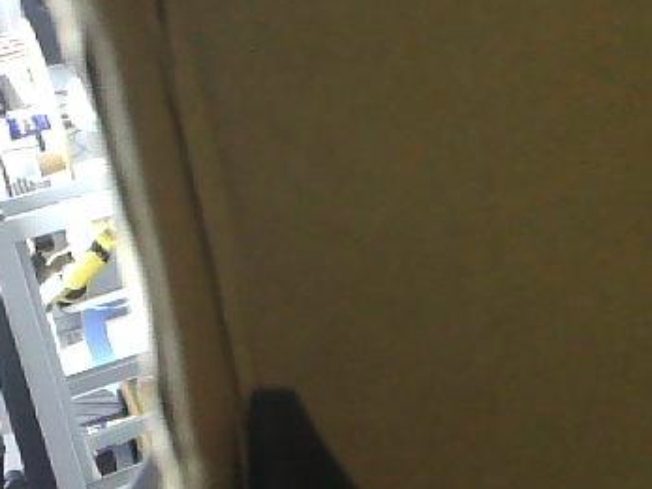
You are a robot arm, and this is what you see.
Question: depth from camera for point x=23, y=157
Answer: About 458.9 centimetres from the camera.

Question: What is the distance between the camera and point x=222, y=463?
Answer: 9.9 centimetres.

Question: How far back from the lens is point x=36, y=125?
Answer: I'd say 459.0 centimetres.

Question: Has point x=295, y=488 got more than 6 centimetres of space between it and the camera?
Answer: yep

